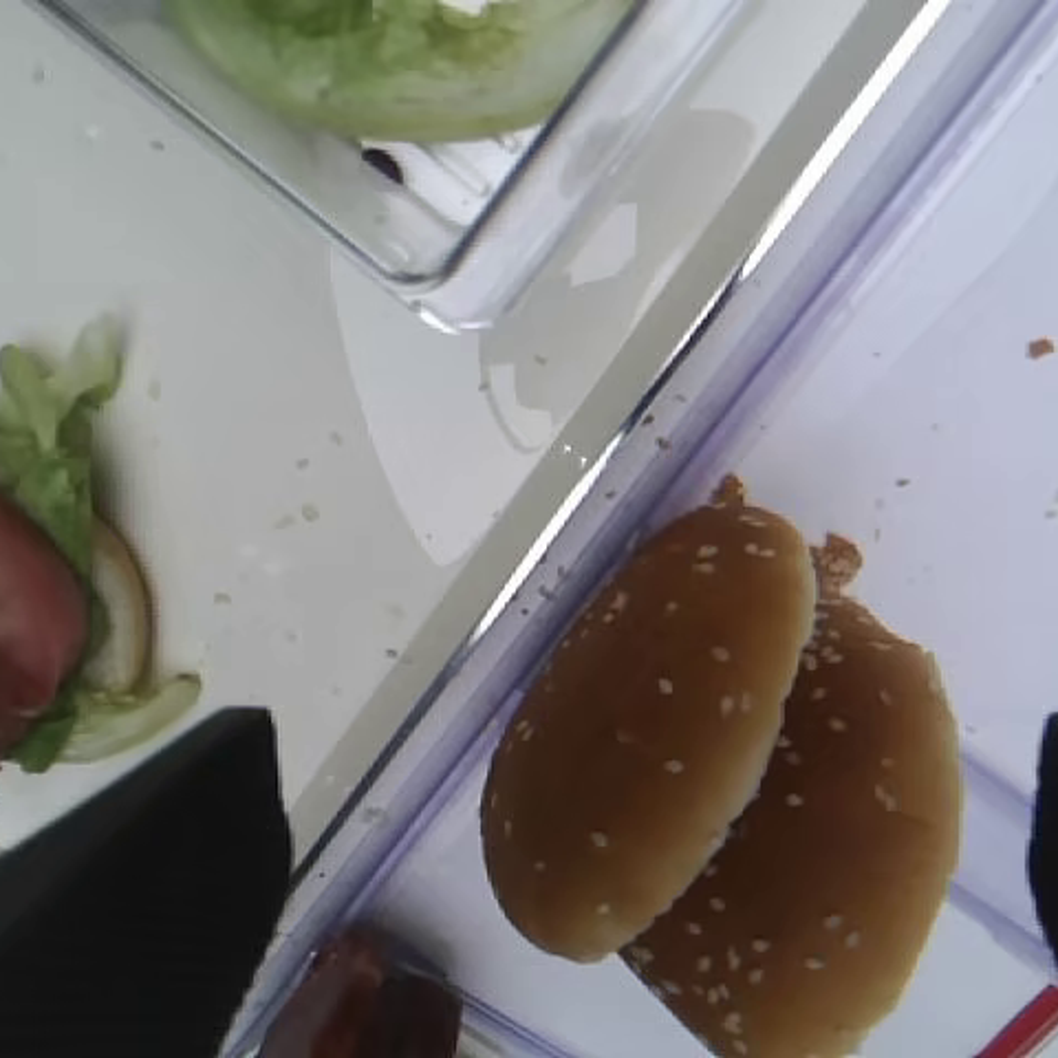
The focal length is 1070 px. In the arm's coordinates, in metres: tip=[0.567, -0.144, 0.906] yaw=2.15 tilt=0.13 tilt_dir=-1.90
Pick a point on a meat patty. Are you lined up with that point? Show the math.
Meat patty: pixel (16, 594)
Spot straight below the gripper: (689, 581)
Error right in the image: about -0.137 m
Error up in the image: about -0.016 m
Image right, in the arm's axes = (cos(yaw), sin(yaw)) = (cos(2.15), sin(2.15)) = (-0.547, 0.837)
Image up, in the arm's axes = (-sin(yaw), cos(yaw)) = (-0.837, -0.547)
Move = error right * image right + error up * image up = -0.137 * (-0.547, 0.837) + (-0.016) * (-0.837, -0.547) = (0.088, -0.106) m
New position = tip + move = (0.567, -0.144) + (0.088, -0.106) = (0.655, -0.250) m
Distance to move = sqrt(0.088^2 + (-0.106)^2) = 0.138 m
Lined up (within 0.02 m)? 0.138 >= 0.02, so no
